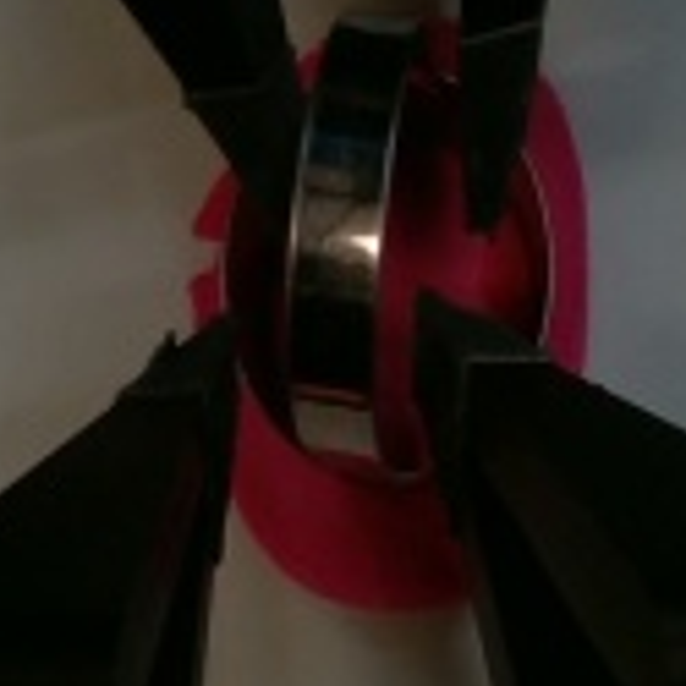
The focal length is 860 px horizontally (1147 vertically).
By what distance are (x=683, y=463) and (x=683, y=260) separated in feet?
0.229

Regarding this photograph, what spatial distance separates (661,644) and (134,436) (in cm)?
6.2

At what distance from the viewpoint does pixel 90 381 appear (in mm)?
169

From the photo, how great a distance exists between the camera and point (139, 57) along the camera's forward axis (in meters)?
0.173

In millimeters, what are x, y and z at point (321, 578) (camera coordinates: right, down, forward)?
(-4, 32, 157)

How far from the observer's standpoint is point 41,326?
17.0 centimetres

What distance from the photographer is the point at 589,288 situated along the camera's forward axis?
159 millimetres

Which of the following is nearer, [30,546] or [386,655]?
[30,546]

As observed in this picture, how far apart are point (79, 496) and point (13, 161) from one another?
0.098 meters

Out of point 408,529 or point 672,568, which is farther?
point 408,529

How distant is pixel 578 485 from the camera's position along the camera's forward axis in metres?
0.093

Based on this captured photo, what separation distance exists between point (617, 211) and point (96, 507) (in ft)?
0.351

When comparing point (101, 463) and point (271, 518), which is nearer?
point (101, 463)

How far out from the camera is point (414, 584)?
155mm

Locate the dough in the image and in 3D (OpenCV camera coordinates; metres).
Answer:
(353,507), at (0.002, 0.022, 0.156)

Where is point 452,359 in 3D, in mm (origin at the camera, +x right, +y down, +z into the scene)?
(16, 2, 132)

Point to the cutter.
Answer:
(353, 227)

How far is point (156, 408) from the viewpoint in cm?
11.4

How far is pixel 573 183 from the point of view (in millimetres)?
153
